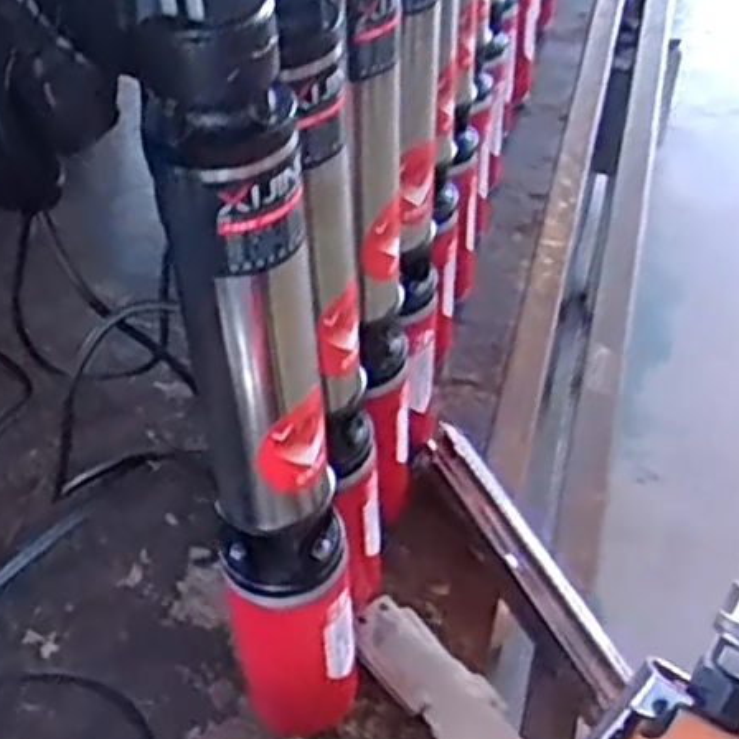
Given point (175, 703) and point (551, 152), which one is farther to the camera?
point (551, 152)

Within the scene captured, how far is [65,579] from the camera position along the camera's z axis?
814 millimetres

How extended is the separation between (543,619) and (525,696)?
2.54 inches

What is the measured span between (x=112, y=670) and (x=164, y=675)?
0.038m

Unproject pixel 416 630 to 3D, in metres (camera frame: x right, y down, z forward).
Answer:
(0.032, 0.188, 0.766)

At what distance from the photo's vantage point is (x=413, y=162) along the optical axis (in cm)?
68.6

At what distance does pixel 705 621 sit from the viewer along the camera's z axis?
1642mm

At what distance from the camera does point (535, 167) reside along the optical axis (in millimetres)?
1245

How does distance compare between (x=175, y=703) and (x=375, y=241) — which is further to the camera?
(x=175, y=703)

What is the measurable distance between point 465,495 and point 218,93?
0.533 m

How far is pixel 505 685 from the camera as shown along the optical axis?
0.745 metres

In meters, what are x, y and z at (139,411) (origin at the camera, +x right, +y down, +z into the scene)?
(-0.209, 0.038, 0.930)

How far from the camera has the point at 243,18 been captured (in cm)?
37.3

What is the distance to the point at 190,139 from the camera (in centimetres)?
40.3

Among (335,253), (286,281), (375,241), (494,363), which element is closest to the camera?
(286,281)

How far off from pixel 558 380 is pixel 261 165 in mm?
1527

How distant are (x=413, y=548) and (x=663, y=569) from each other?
3.094 feet

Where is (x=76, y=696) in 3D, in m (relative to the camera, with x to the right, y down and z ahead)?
(-0.210, 0.234, 0.737)

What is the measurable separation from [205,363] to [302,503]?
11.1cm

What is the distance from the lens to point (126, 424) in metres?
0.933

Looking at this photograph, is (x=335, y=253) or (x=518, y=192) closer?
(x=335, y=253)

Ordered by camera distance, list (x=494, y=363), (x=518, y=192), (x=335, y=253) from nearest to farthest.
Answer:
(x=335, y=253) → (x=494, y=363) → (x=518, y=192)

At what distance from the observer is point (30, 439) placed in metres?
0.903
